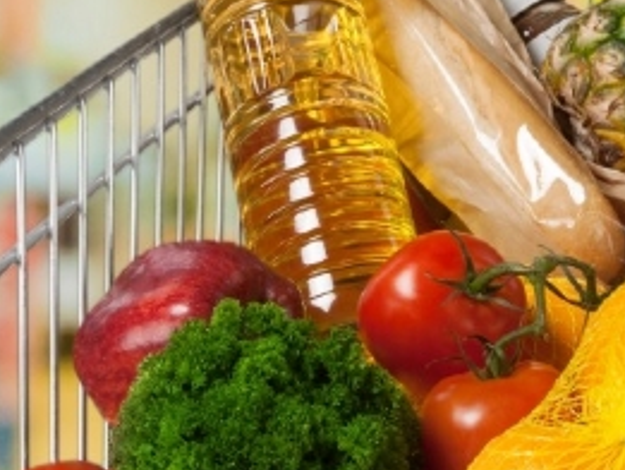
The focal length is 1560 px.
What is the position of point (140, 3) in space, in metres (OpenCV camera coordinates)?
(-0.46, -0.61, 4.10)

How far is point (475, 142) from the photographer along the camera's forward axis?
3.97 feet

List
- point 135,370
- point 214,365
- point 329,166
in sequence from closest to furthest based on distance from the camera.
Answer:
1. point 214,365
2. point 135,370
3. point 329,166

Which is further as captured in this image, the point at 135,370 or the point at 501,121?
the point at 501,121

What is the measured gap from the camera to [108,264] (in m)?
1.03

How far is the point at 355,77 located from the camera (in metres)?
1.17

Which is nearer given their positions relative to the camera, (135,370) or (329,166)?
(135,370)

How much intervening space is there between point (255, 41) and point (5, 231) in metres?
1.52

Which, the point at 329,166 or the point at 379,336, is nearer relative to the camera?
the point at 379,336

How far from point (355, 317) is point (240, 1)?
270 millimetres

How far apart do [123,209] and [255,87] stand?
1976mm

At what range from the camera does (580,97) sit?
1.24 metres

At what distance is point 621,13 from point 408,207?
24 centimetres

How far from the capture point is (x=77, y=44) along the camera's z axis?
12.9ft

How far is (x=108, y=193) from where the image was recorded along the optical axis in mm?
1092

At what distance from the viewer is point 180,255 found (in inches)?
36.5

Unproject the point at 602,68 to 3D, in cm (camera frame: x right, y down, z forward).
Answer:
(23, -13, 122)

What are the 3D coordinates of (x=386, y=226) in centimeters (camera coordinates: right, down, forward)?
(5, -1, 115)

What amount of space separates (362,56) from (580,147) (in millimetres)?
201

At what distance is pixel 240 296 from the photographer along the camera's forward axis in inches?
35.9

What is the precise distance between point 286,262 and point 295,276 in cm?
1

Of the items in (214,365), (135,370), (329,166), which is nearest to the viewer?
(214,365)

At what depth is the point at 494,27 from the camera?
4.15 ft
